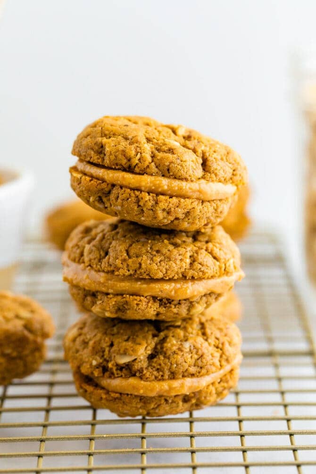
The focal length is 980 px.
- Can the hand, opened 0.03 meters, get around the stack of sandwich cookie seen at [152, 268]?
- no
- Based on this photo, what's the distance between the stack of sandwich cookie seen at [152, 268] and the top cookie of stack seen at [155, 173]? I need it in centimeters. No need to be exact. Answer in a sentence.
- The direct distance between the stack of sandwich cookie seen at [152, 268] and the top cookie of stack seen at [155, 173] works out to 4 centimeters.
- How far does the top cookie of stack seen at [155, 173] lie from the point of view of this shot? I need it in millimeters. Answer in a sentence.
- In camera coordinates, the top cookie of stack seen at [155, 173] has a depth of 331 millimeters.
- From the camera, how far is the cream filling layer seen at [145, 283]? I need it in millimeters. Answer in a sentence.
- The distance from the camera to the cream filling layer seen at [145, 283] is 346 millimeters.
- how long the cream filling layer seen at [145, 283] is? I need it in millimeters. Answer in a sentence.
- From one end to the other, the cream filling layer seen at [145, 283] is roughly 59 millimeters.
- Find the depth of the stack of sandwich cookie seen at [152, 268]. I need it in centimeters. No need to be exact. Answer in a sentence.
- Measured from the camera, the stack of sandwich cookie seen at [152, 268] is 34 centimeters away.
